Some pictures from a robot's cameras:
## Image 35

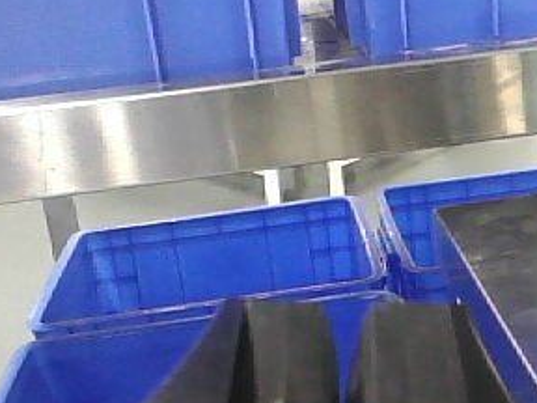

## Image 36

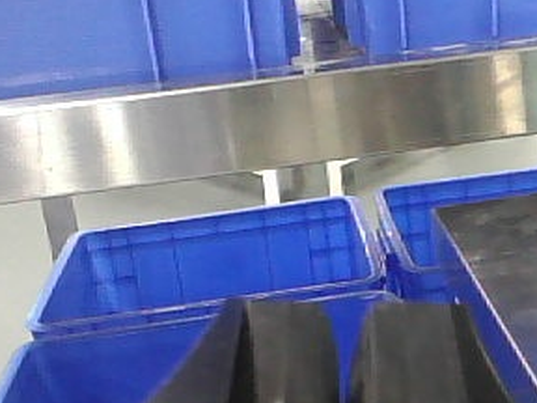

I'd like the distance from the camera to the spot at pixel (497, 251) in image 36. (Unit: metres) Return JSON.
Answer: {"answer_m": 0.541}
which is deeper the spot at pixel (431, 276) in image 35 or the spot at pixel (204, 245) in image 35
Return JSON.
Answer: {"answer": "spot at pixel (204, 245) in image 35"}
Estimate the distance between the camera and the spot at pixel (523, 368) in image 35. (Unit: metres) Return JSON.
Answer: {"answer_m": 0.425}
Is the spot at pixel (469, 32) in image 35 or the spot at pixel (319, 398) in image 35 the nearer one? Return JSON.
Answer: {"answer": "spot at pixel (319, 398) in image 35"}
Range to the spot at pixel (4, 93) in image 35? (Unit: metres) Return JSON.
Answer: {"answer_m": 0.621}
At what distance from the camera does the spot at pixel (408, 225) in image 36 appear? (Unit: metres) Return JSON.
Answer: {"answer_m": 1.365}
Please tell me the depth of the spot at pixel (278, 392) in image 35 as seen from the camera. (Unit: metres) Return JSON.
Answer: {"answer_m": 0.102}
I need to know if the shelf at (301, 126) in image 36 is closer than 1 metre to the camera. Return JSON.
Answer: {"answer": true}
